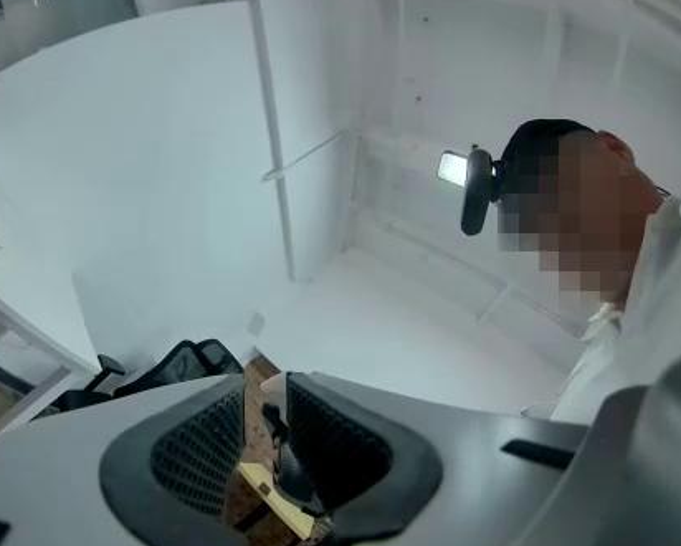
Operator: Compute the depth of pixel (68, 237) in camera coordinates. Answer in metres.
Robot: approx. 0.690 metres
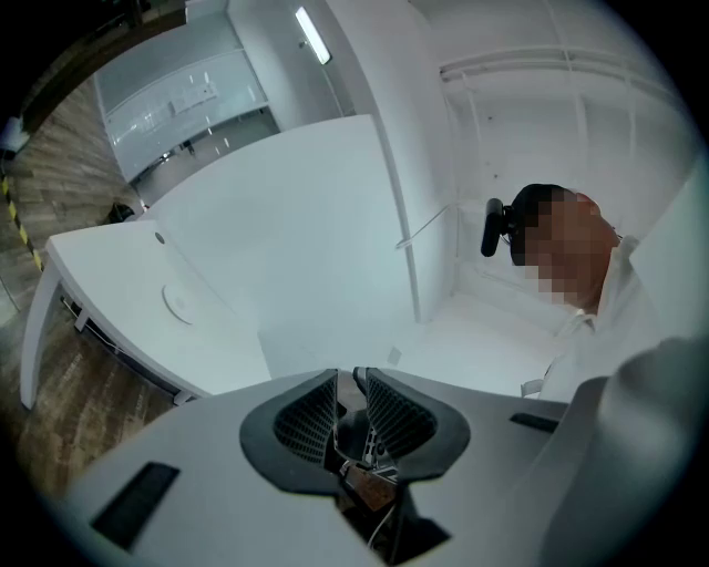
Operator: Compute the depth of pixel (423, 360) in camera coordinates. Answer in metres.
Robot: approx. 2.006 metres
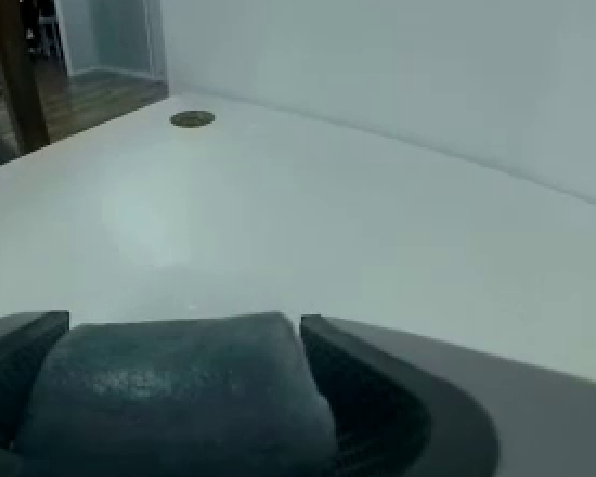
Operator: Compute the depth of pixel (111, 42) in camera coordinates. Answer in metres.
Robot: approx. 3.367 metres
